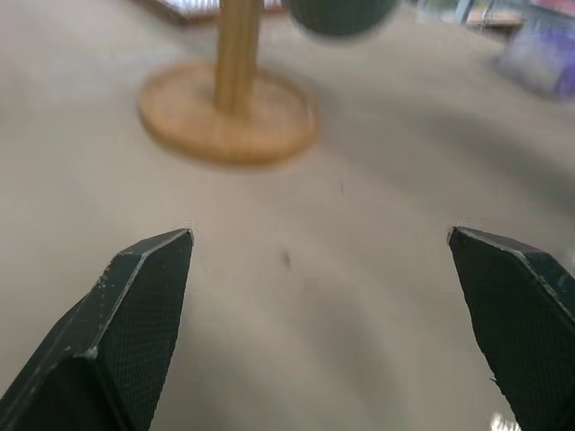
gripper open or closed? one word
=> Open
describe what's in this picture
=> Two dark gripper fingers are spread over a pale tabletop, with a round wooden base and post, the bottom of a dark green object and a purple and white package towards the back.
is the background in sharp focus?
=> No, the tabletop and the objects at the back are blurry.
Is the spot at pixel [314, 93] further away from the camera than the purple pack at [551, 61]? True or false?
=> False
